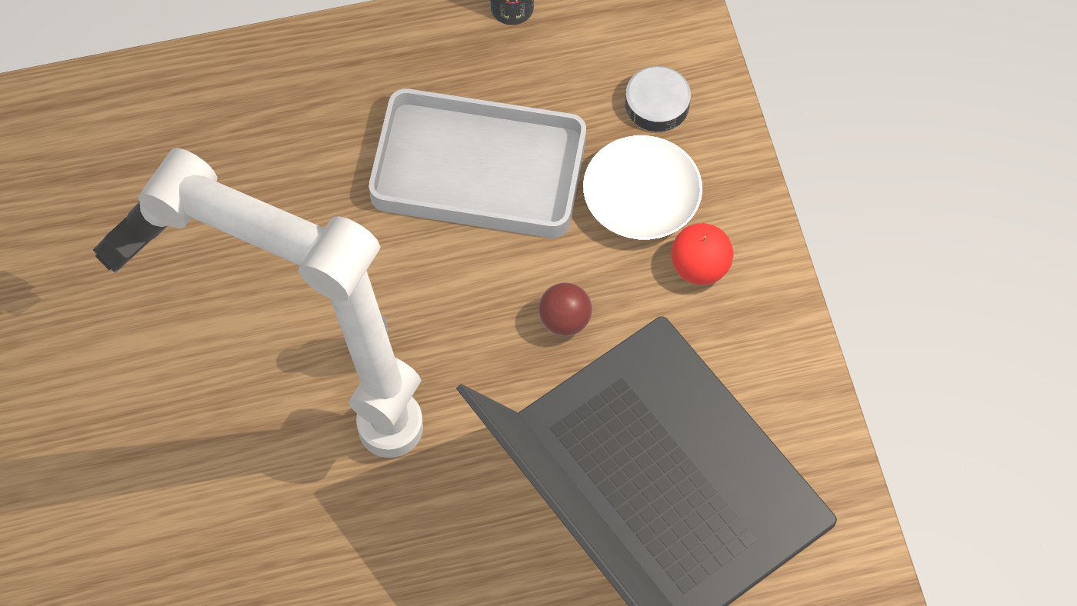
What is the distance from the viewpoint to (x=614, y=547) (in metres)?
2.389

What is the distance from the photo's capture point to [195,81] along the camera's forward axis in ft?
9.062

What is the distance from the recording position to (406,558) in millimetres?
2473

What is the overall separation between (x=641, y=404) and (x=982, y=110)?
155.9cm

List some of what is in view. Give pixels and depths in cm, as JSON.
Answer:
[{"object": "laptop", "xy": [661, 474], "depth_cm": 250.8}, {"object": "can", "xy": [658, 98], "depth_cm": 271.4}]

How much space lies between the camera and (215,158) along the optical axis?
106.73 inches

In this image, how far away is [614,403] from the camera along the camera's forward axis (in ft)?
8.361

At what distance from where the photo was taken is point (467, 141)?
272.1 centimetres

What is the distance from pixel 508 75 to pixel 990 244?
1.303 meters

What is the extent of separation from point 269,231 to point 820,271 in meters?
1.708

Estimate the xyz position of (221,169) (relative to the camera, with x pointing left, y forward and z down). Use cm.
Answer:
(41.3, 270.4, -17.4)

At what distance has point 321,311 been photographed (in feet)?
8.581

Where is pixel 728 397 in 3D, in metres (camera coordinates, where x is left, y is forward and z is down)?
(-0.233, 2.553, 0.117)

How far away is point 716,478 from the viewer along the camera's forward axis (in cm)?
250.7

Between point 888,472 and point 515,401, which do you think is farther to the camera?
point 888,472

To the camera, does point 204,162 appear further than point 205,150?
No

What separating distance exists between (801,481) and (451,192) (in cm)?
58.7

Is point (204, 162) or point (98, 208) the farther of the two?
point (98, 208)
